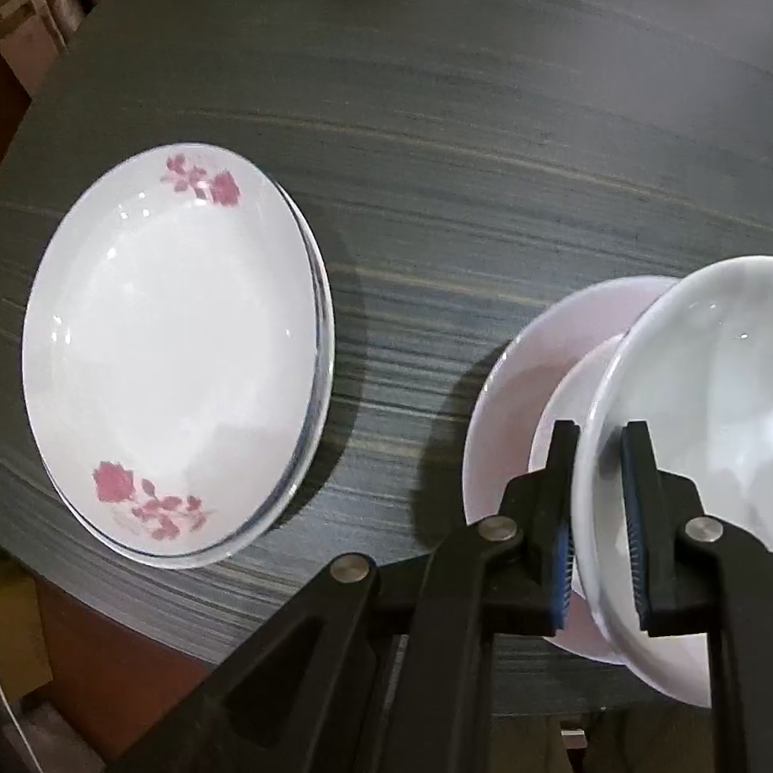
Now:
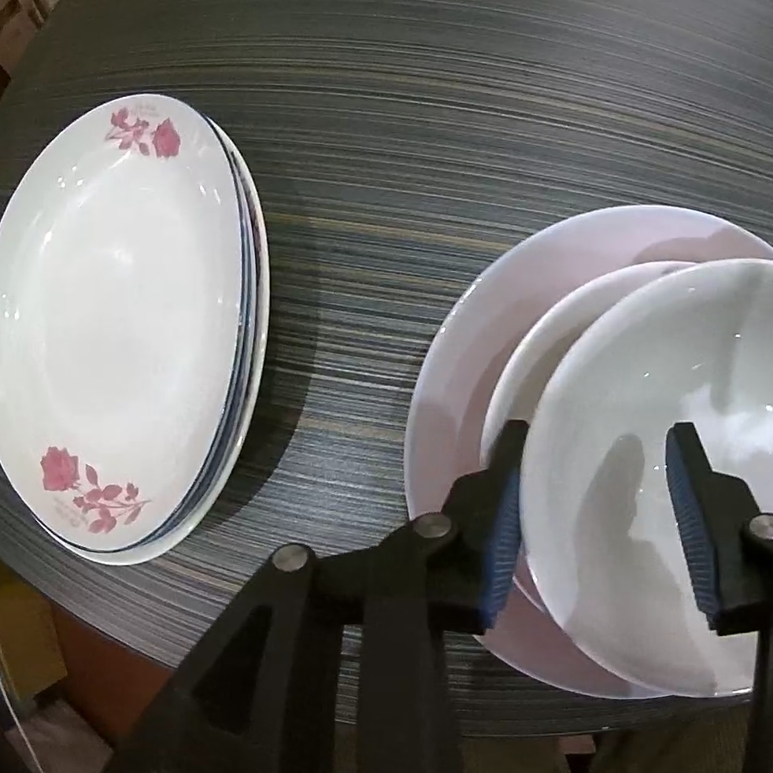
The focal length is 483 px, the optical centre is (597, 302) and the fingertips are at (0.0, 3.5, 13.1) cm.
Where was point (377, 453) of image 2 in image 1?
[420, 470]
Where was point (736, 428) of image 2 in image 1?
[740, 430]
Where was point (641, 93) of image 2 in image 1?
[640, 161]
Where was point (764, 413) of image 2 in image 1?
[766, 415]
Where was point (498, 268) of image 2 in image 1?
[535, 324]
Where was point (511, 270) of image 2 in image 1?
[544, 325]
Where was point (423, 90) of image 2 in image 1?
[453, 156]
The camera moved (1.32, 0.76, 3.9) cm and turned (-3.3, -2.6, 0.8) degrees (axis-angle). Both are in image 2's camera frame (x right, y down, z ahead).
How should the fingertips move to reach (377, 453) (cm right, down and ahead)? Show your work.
Same point in image 1: (420, 470)
Lens distortion: too large to triangulate
Depth by eye ≈ 15.7 cm
Right of the camera ≈ -8.0 cm
Down from the camera ≈ 5.5 cm
Offset = (right, down, depth) - fingertips = (-8.0, 5.5, 15.7) - (0.0, 3.5, 13.1) = (-8.0, 2.0, 2.6) cm
Between the fingers? no
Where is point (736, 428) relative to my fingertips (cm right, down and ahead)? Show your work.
Same point in image 1: (740, 430)
Lens distortion: too large to triangulate
Depth by eye ≈ 13.7 cm
Right of the camera ≈ 4.1 cm
Down from the camera ≈ 3.8 cm
Offset = (right, down, depth) - fingertips = (4.1, 3.8, 13.7) - (0.0, 3.5, 13.1) = (4.1, 0.3, 0.6) cm
Between the fingers? maybe
